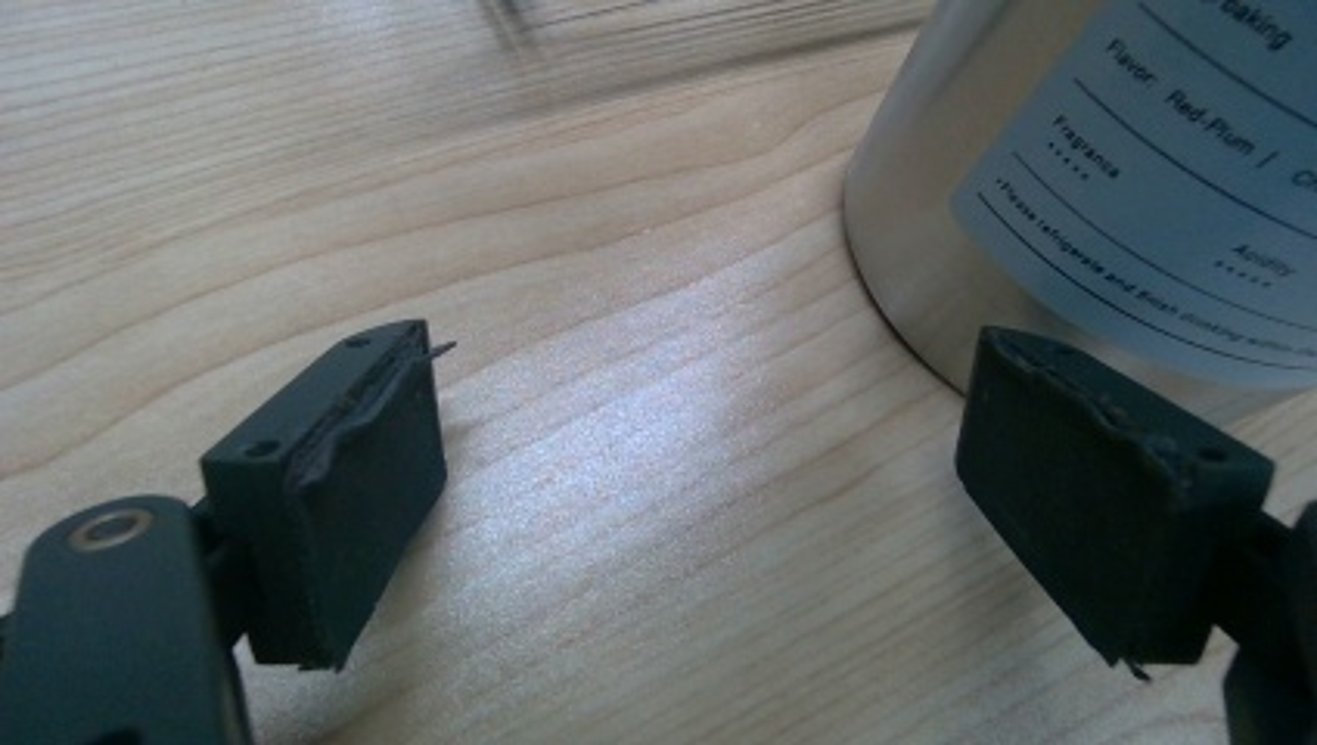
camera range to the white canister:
7.7 cm
